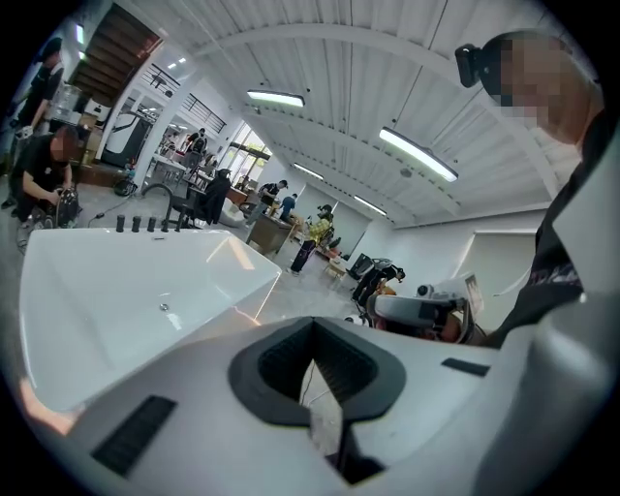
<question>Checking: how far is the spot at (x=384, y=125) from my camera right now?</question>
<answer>1.605 m.</answer>
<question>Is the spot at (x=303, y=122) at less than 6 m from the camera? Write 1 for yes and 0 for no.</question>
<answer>1</answer>
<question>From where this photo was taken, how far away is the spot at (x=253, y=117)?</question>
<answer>2.912 m.</answer>
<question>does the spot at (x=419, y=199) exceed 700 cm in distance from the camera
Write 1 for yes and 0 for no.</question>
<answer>0</answer>
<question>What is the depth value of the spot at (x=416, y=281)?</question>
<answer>2.808 m.</answer>
